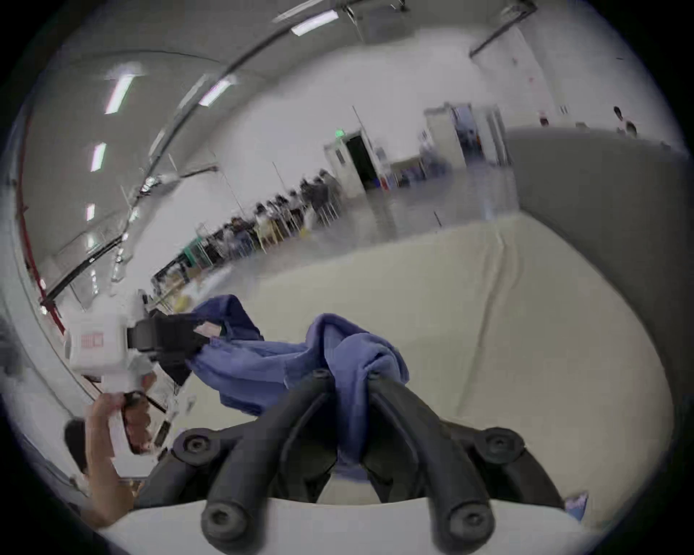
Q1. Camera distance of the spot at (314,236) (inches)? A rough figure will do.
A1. 180in.

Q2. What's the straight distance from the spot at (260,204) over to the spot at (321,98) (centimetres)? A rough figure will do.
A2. 435cm.

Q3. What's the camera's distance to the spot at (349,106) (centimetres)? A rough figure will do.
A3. 529cm.

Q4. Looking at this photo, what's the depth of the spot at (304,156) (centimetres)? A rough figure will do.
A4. 654cm.

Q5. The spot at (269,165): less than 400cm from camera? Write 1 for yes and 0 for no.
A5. 0

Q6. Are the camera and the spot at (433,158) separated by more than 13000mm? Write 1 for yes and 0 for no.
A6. 0

